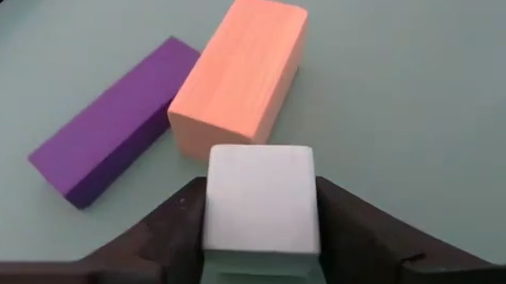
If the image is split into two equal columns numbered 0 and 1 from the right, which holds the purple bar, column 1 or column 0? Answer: column 1
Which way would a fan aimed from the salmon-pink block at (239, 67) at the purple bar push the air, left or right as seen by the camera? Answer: left
